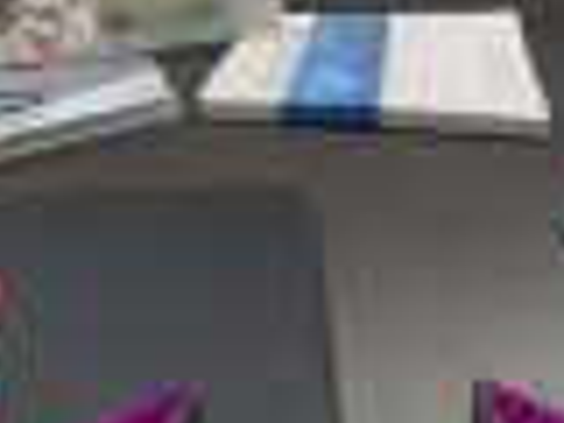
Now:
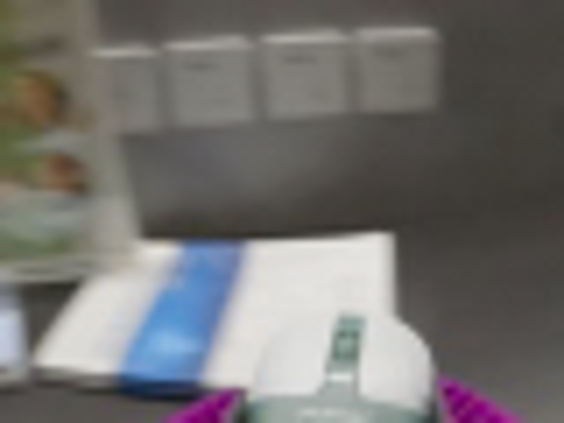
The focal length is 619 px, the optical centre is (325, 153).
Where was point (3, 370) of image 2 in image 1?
[156, 107]
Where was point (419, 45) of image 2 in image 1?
out of view
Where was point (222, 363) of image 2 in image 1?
[390, 92]
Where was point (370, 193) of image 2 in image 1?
out of view
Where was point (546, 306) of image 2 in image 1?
out of view
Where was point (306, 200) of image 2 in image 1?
out of view
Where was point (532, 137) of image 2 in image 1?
out of view
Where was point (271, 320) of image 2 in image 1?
[425, 67]
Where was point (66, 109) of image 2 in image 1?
out of view
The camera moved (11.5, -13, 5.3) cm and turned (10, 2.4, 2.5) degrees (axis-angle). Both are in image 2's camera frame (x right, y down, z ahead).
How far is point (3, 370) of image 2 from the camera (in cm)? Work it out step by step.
Same point in image 1: (156, 107)
Lens distortion: too large to triangulate
Estimated depth ≈ 45.9 cm
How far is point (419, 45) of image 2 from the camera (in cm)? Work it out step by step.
Same point in image 1: out of view, so can't triangulate
Estimated depth ≈ 67.2 cm
